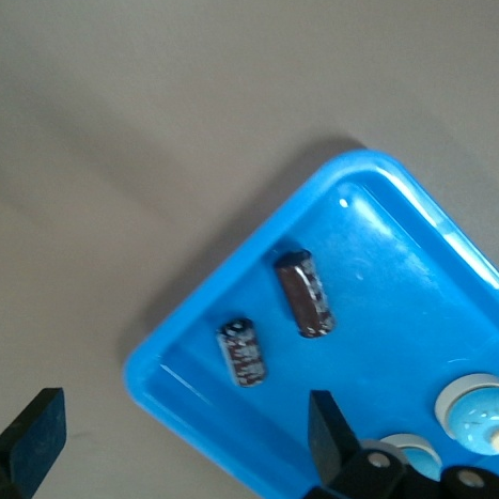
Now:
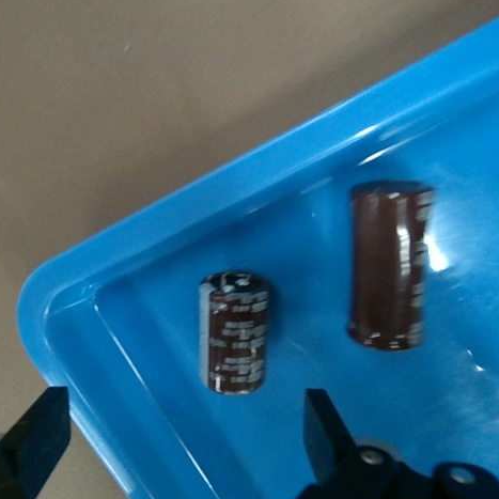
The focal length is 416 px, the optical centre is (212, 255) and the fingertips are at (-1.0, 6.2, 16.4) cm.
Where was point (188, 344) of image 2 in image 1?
[220, 367]
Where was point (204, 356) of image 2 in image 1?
[231, 371]
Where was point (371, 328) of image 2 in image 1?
[307, 329]
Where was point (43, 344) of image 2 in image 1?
[145, 398]
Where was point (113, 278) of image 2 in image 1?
[168, 346]
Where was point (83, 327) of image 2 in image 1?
[161, 379]
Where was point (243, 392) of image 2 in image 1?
[258, 382]
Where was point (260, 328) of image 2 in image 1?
[254, 347]
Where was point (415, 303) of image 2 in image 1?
[322, 310]
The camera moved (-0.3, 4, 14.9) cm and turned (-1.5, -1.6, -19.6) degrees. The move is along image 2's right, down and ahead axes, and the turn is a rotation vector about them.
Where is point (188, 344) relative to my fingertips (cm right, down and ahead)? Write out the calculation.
Same point in image 1: (220, 367)
Lens distortion: small, but there's too little parallax to triangulate reliably
Depth by eye ≈ 20.2 cm
Right of the camera = (x − centre x) × depth / focal length = (188 − 212) × 20.2 / 416 = -1.2 cm
Down from the camera = (y − centre y) × depth / focal length = (344 − 255) × 20.2 / 416 = 4.3 cm
From the fingertips = (right, down, depth) − fingertips = (-1.2, 4.3, 20.2) − (-1.0, 6.2, 16.4) = (-0.2, -1.9, 3.8) cm
Would closing now pinch that exact spot? no
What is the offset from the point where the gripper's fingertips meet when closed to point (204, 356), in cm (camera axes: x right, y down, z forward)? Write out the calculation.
Same point in image 1: (231, 371)
Lens distortion: small
Without the rotation = (231, 371) rotated by (1.5, 1.6, 19.6) degrees = (204, 361)
Shift in y = 361 − 356 = 5 px, too small to triangulate
Depth by eye ≈ 17.1 cm
Right of the camera = (x − centre x) × depth / focal length = (204 − 212) × 17.1 / 416 = -0.3 cm
Down from the camera = (y − centre y) × depth / focal length = (356 − 255) × 17.1 / 416 = 4.2 cm
From the fingertips = (right, down, depth) − fingertips = (-0.3, 4.2, 17.1) − (-1.0, 6.2, 16.4) = (0.7, -2.0, 0.7) cm
Would closing now pinch that exact spot? no
